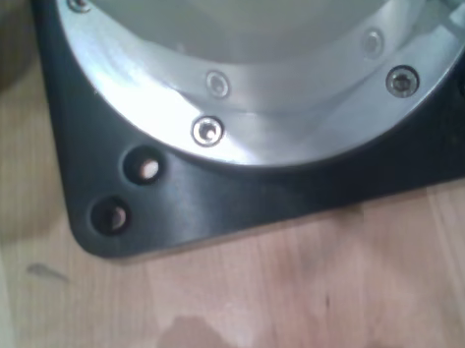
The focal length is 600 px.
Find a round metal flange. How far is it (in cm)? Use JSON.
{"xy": [271, 130], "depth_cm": 15.9}
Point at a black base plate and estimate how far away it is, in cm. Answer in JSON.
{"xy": [456, 137], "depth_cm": 16.5}
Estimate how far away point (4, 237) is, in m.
0.18
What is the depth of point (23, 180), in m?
0.18
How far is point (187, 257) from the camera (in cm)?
17.3
